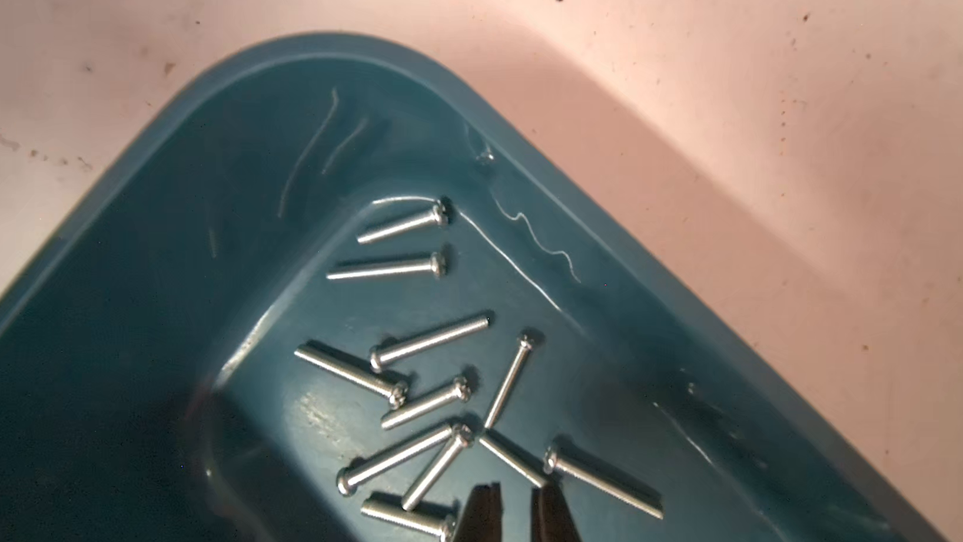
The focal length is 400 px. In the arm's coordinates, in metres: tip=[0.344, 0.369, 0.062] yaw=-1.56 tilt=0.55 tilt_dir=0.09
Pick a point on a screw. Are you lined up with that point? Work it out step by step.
Screw: pixel (392, 390)
Where the gripper would land: (534, 447)
Offset right in the picture ≈ -0.052 m
Offset up in the picture ≈ 0.019 m
Picture right, in the arm's axes = (cos(yaw), sin(yaw)) = (cos(-1.56), sin(-1.56)) = (0.011, -1.000)
Picture up, in the arm's axes = (-sin(yaw), cos(yaw)) = (1.000, 0.011)
Move = offset right × picture right + offset up × picture up = -0.052 × (0.011, -1.000) + 0.019 × (1.000, 0.011) = (0.018, 0.052) m
Goal = tip + move = (0.344, 0.369) + (0.018, 0.052) = (0.362, 0.421) m
Length of the move = √(0.018² + 0.052²) = 0.055 m
Lined up (within 0.02 m)? 0.055 ≥ 0.02, so no
